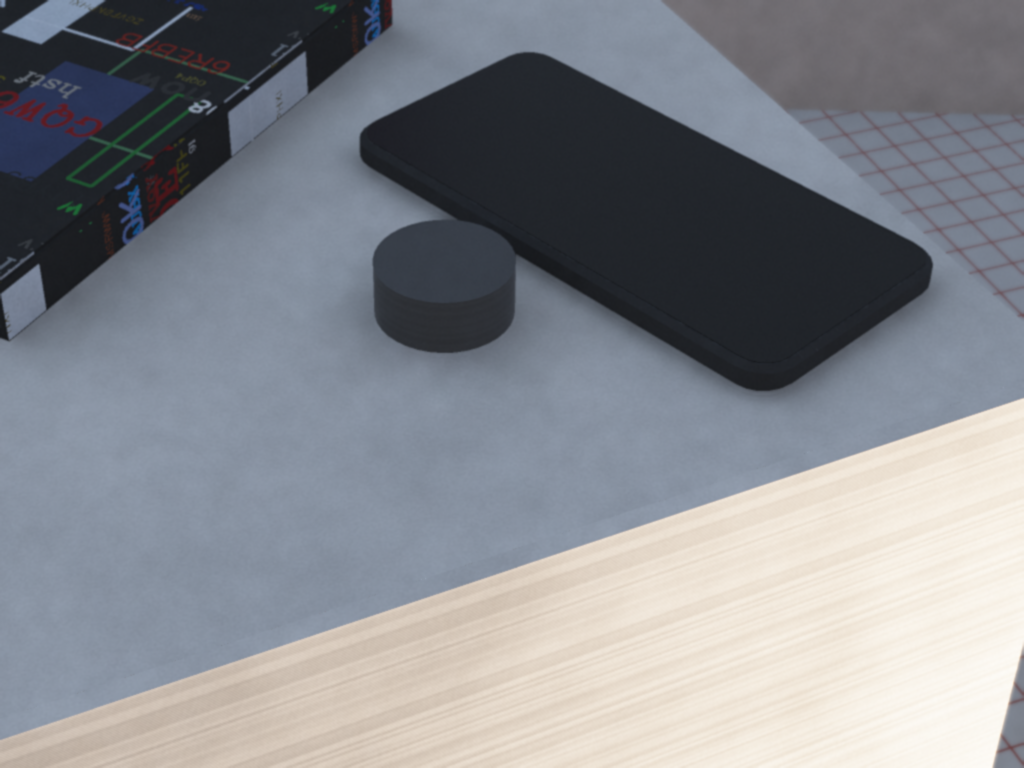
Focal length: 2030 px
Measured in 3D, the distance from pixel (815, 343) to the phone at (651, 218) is 6.2 centimeters.
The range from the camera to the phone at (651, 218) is 51.9 centimeters.
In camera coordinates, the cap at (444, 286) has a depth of 48.2 centimeters.
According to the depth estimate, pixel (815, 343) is 48.0 centimeters from the camera.
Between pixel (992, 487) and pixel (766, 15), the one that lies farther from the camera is pixel (766, 15).
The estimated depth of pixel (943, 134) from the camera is 318.9 centimeters.
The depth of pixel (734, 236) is 51.3 centimeters.
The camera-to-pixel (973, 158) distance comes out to 313.6 centimeters.
